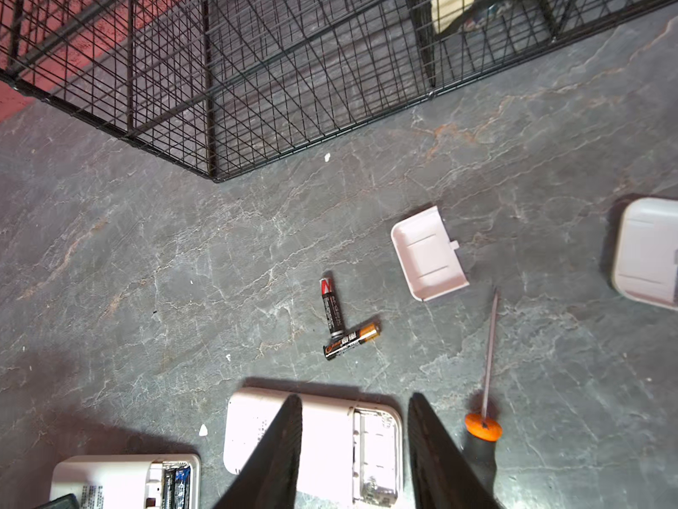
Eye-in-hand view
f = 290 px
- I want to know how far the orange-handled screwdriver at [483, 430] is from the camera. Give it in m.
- 0.158 m
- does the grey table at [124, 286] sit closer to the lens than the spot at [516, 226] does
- no
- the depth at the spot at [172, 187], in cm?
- 31.5 cm
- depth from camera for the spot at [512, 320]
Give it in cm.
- 17.7 cm
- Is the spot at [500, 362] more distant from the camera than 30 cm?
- no
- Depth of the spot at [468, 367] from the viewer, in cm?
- 18.2 cm
